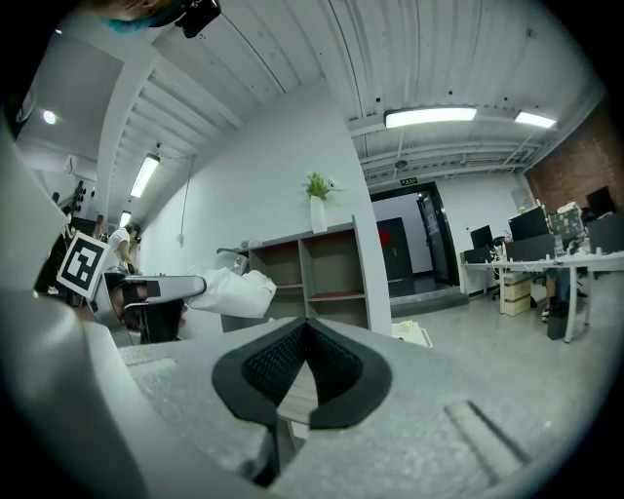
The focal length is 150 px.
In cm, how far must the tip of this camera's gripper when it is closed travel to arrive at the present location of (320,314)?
62.1

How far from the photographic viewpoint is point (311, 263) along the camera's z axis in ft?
2.380

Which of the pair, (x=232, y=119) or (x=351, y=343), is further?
(x=232, y=119)

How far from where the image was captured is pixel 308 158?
84.6cm

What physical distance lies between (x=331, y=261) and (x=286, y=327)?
636mm

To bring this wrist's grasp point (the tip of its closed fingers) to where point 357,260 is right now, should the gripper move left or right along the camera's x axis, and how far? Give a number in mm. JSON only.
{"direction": "right", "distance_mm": 218}

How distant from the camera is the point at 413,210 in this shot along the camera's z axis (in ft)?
10.822

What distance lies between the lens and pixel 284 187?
0.884m

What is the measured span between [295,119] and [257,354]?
1402 millimetres

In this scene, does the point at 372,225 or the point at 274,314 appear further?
the point at 274,314

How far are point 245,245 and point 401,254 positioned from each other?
3.623 meters

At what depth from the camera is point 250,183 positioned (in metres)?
1.015

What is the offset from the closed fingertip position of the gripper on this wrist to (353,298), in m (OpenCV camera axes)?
(0.190, 0.173, 0.515)

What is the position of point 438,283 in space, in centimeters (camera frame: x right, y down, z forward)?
(284.4, 79.9, 268.4)

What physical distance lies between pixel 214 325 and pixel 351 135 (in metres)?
2.502

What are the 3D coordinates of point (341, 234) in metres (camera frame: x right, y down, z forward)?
(0.132, -0.060, 0.648)

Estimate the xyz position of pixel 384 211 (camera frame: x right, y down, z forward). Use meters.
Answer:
(1.897, -0.966, 3.576)

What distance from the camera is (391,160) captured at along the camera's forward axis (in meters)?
2.174

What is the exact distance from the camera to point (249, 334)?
0.257 ft

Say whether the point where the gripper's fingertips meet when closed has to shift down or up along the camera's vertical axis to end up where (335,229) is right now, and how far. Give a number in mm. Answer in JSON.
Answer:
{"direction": "up", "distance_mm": 128}

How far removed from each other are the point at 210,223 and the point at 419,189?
160.20 inches

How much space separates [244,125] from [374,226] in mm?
1708

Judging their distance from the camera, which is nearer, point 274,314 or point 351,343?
point 351,343

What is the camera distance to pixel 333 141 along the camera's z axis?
0.796 m

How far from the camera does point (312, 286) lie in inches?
27.10

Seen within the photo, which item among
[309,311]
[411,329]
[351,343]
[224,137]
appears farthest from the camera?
[224,137]

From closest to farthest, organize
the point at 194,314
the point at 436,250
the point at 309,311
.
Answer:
1. the point at 309,311
2. the point at 194,314
3. the point at 436,250
